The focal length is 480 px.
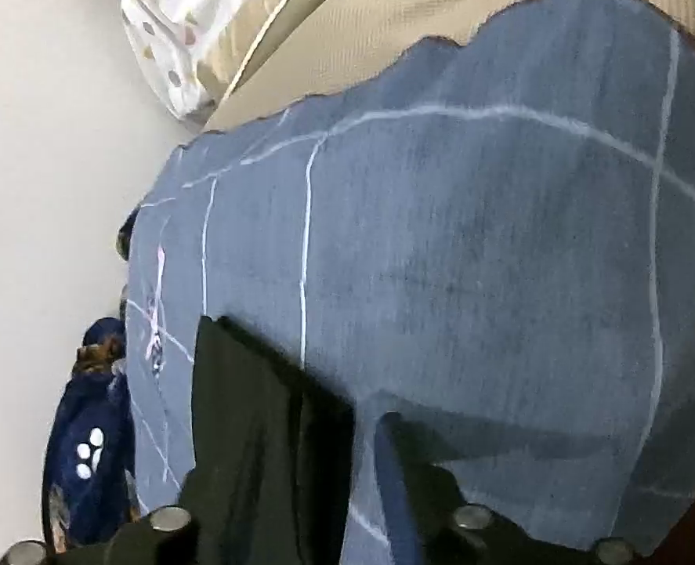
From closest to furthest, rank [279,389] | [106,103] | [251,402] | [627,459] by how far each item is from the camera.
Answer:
[627,459]
[279,389]
[251,402]
[106,103]

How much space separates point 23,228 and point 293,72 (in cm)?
54.3

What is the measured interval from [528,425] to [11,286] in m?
0.746

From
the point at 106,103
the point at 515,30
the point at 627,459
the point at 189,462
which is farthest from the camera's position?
the point at 106,103

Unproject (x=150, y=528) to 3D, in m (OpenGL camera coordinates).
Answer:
(-0.034, -0.043, -0.072)

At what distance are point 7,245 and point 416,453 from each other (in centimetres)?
73.2

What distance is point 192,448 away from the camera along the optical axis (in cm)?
30.9

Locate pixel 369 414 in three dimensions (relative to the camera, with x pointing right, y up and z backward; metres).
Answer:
(0.007, -0.040, -0.142)

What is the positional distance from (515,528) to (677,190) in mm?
87

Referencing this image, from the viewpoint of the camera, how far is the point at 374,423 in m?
0.136

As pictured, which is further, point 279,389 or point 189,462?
point 189,462

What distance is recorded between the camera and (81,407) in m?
0.624

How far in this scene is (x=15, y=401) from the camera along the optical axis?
60.6 cm

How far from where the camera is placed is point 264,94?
1.139 feet

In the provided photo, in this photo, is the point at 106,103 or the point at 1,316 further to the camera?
the point at 106,103

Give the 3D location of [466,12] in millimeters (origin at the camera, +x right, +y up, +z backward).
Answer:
(69, 152, -236)

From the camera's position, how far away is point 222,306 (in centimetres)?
24.7

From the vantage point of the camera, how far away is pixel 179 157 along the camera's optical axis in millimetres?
491

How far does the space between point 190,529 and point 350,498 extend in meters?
0.080

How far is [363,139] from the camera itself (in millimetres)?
151

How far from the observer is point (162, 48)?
1.923ft

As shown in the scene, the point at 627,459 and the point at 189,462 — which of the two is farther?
the point at 189,462

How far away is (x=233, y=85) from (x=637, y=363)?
1.551 ft
